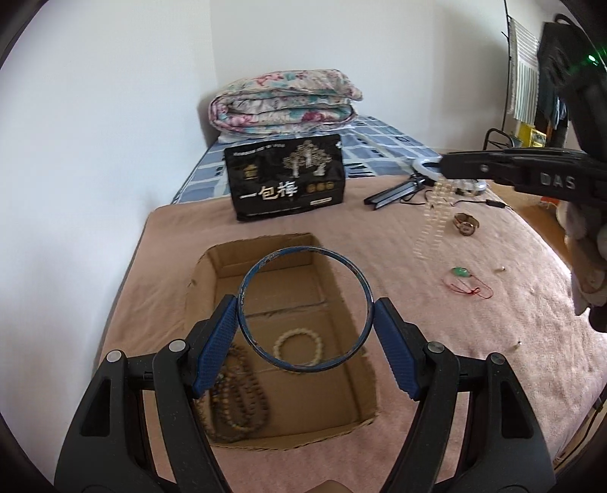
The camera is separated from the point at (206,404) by 18.1 cm.
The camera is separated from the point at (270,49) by 109.4 cm.
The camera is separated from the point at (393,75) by 127.8 cm.
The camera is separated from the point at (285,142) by 40.9 cm.
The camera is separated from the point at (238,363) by 23.5 cm.
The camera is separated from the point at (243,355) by 24.4 cm.
